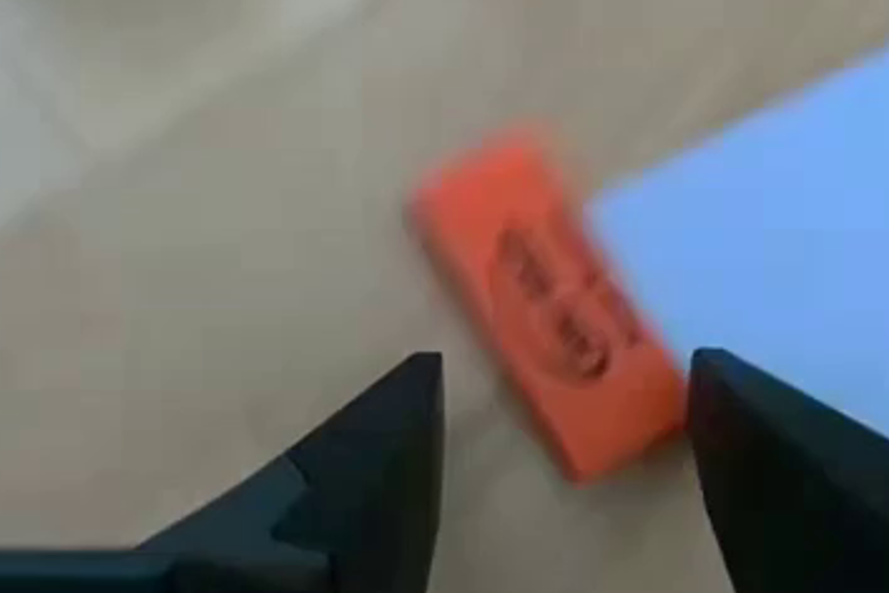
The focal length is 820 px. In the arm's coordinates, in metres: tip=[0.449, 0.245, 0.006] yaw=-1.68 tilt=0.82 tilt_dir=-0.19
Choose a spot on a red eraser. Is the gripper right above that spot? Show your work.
Red eraser: at (533, 330)
Spot straight below the gripper: (561, 385)
Gap right in the picture ≈ -0.004 m
Gap up in the picture ≈ 0.008 m
Picture right, in the arm's axes = (cos(yaw), sin(yaw)) = (cos(-1.68), sin(-1.68)) = (-0.109, -0.994)
Picture up, in the arm's axes = (-sin(yaw), cos(yaw)) = (0.994, -0.109)
Move = gap right * picture right + gap up * picture up = -0.004 * (-0.109, -0.994) + 0.008 * (0.994, -0.109) = (0.008, 0.003) m
Goal = tip + move = (0.449, 0.245) + (0.008, 0.003) = (0.457, 0.248) m
Length of the move = sqrt(0.008^2 + 0.003^2) = 0.009 m
Lined up (within 0.02 m)? 0.009 < 0.02, so yes
